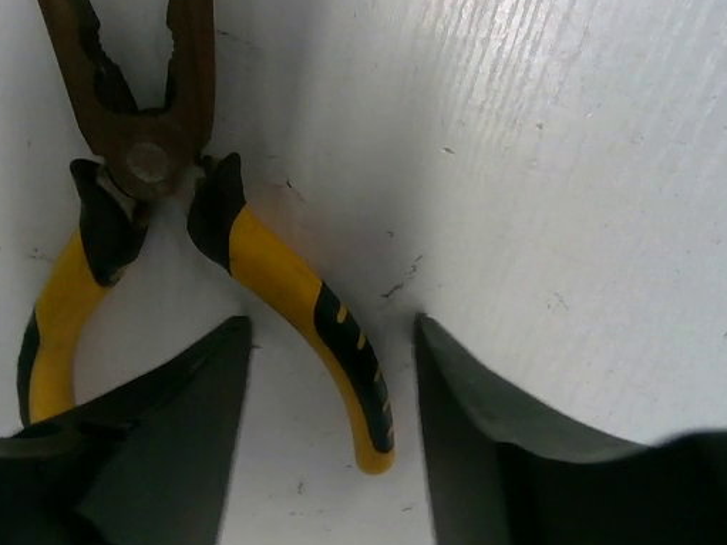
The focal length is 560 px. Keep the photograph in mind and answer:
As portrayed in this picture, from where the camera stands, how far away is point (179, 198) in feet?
0.404

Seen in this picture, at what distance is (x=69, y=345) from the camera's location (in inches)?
5.51

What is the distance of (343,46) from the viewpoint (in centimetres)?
11.4

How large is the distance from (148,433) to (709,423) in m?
0.164

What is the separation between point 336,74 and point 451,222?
0.143 feet

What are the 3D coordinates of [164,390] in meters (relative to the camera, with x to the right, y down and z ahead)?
(-0.033, 0.019, 0.091)

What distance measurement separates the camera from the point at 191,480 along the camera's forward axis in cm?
9.4

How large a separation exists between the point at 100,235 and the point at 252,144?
0.040 meters

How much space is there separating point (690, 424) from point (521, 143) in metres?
0.107

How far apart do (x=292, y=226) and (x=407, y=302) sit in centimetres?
3.6

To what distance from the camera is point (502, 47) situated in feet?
0.375

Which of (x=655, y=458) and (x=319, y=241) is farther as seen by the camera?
(x=319, y=241)

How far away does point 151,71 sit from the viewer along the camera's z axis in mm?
116

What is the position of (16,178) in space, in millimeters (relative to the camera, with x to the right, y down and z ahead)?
(-81, -22, 128)

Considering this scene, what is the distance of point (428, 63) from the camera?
116 mm

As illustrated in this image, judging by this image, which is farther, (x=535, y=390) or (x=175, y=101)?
(x=535, y=390)

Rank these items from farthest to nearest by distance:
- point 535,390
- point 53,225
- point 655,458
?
point 535,390 → point 53,225 → point 655,458

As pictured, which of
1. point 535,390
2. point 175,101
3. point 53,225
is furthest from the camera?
point 535,390

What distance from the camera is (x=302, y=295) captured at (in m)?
0.130

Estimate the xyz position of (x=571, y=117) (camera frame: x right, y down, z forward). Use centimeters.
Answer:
(4.5, -3.4, 12.1)

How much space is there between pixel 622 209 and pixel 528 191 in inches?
0.93

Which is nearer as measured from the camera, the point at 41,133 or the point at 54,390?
the point at 41,133

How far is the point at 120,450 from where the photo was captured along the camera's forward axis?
0.065 meters
